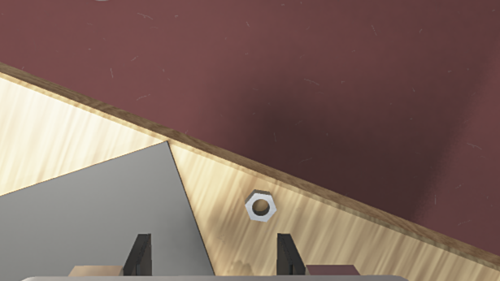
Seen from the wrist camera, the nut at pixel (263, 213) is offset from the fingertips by 2.3 cm to the right.
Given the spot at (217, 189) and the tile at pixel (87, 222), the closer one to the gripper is the spot at (217, 189).
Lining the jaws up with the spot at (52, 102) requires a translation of 7.6 cm to the left and 5.4 cm up.
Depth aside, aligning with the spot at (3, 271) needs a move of 10.3 cm to the left and 2.9 cm down.
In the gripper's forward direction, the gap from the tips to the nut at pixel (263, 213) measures 4.1 cm.
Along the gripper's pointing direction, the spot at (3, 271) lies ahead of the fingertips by 4.5 cm.
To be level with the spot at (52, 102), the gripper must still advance 4.8 cm.
